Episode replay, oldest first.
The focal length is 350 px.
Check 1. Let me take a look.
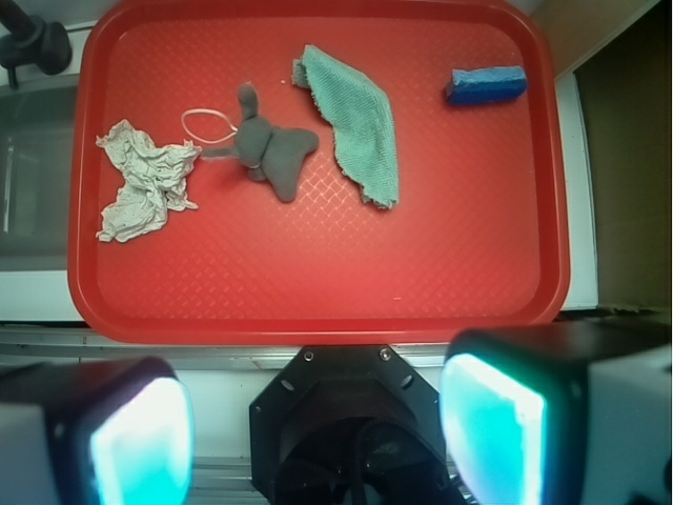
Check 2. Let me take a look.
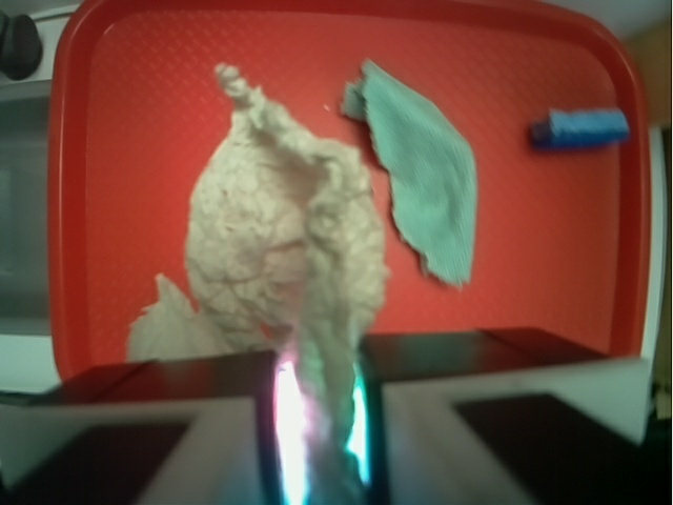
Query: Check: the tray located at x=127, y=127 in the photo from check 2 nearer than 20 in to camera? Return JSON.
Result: {"value": true}
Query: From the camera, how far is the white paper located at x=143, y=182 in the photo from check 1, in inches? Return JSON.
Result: {"value_in": 10.3}
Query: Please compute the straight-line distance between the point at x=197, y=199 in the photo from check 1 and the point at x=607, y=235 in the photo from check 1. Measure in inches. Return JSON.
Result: {"value_in": 13.7}
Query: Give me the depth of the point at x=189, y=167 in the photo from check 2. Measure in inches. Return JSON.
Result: {"value_in": 8.5}
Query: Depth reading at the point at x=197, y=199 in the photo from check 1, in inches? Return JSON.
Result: {"value_in": 11.0}
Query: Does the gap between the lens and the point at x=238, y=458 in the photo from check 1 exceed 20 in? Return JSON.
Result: {"value": false}
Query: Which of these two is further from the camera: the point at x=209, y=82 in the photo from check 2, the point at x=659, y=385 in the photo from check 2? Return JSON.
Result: {"value": "point at x=659, y=385 in the photo from check 2"}
